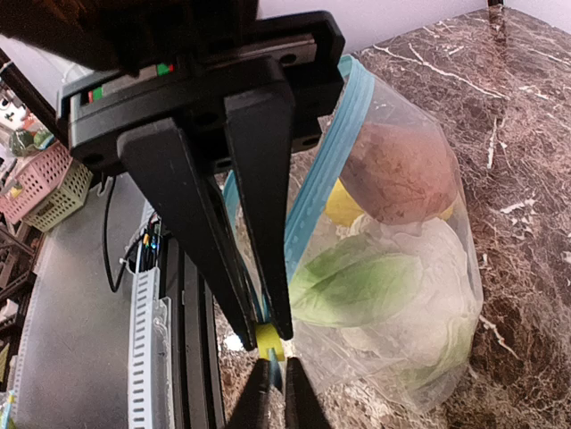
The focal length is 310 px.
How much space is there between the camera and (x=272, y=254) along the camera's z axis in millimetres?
89

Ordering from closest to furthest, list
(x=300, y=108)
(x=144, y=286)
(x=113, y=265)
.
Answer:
(x=300, y=108)
(x=144, y=286)
(x=113, y=265)

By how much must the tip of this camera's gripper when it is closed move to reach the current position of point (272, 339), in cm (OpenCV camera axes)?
(-0.2, -1.1, 0.3)

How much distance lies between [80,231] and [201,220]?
61.0 centimetres

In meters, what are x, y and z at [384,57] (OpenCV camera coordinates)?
(0.186, -0.271, 0.458)

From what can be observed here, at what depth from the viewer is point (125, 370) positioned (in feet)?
0.978

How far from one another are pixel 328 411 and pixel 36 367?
1.648 feet

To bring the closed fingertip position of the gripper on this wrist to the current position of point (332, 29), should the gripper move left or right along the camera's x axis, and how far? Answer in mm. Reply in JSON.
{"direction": "right", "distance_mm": 17}

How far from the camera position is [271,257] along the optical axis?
0.293ft

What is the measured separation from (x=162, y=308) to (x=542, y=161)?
0.450m

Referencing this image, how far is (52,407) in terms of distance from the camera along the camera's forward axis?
30.4 cm

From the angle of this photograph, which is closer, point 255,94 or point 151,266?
point 255,94

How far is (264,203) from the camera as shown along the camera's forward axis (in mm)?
85

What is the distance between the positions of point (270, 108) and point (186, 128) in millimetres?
28

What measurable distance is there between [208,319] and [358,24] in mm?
559

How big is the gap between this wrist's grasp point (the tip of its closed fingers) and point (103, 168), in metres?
0.093

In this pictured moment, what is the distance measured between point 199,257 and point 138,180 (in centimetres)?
2.8

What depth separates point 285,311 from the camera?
0.309 feet

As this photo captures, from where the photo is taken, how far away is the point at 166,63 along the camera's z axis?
81 millimetres

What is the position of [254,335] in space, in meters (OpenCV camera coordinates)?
(-0.007, 0.040, 0.097)

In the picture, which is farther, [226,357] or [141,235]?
[141,235]

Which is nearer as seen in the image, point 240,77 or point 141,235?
point 240,77

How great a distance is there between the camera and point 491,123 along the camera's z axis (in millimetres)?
286

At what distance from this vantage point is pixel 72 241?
0.543 m

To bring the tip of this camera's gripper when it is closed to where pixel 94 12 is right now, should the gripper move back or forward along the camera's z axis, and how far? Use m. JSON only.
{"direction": "back", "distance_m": 0.061}

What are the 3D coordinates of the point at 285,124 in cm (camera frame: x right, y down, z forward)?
(0.2, -2.4, 8.0)

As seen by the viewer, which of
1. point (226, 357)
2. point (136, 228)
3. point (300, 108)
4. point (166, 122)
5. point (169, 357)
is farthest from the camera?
point (136, 228)
